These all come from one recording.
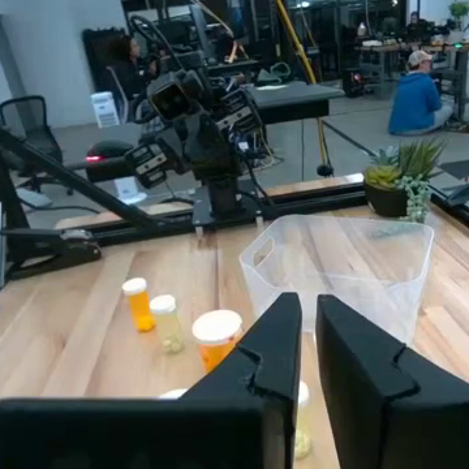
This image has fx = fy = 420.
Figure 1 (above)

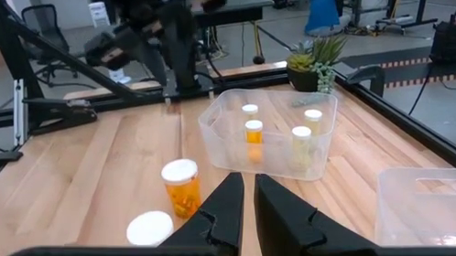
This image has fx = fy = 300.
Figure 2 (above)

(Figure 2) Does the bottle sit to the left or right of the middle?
Right
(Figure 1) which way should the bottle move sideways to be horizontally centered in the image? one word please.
Right
